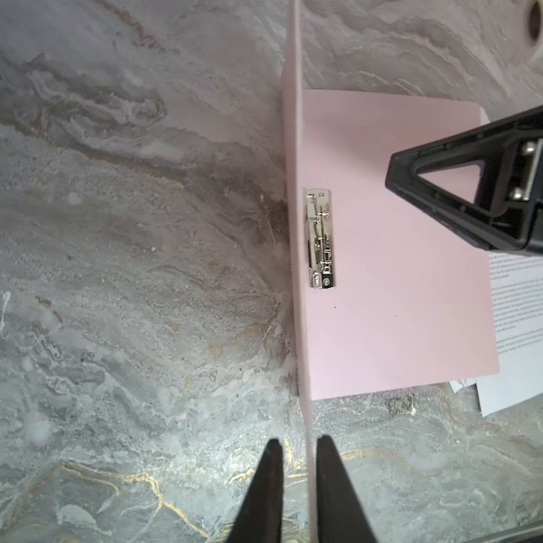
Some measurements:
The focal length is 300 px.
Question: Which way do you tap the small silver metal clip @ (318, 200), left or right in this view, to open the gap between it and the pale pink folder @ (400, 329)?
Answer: left

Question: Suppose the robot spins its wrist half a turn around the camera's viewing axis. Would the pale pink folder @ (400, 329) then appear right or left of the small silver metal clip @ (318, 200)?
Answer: left

